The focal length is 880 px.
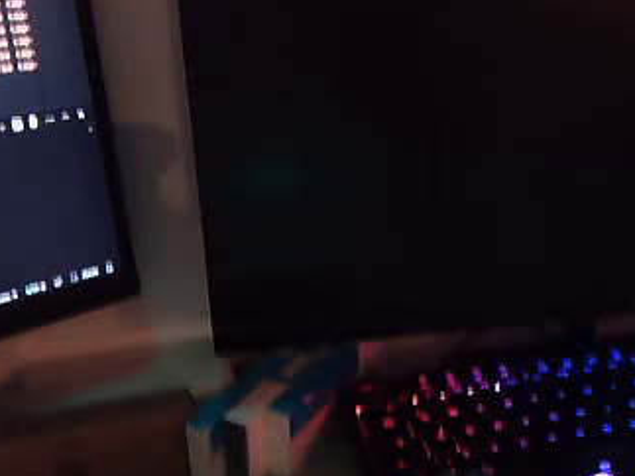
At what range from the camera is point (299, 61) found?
1.464 ft

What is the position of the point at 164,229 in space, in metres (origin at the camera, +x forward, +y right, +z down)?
(0.600, -0.099, -0.005)

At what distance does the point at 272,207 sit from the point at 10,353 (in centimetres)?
24.4

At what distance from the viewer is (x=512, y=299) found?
512 millimetres

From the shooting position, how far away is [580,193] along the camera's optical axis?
1.609 ft

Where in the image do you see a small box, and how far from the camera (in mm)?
[260, 416], 541 mm

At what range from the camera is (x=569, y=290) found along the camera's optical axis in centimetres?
51.5

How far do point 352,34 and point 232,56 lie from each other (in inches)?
2.31

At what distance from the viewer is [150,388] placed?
580mm

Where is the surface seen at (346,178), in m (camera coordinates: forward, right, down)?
(0.472, 0.016, -0.032)

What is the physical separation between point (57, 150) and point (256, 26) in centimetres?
13.6

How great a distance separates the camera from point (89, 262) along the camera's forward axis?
52.5cm

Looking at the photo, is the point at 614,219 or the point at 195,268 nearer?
the point at 614,219

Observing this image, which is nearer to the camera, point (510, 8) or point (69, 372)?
point (510, 8)

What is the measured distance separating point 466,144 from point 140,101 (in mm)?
209

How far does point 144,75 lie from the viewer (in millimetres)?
557

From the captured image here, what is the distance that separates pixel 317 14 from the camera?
43.8 cm

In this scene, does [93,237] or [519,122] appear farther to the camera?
[93,237]
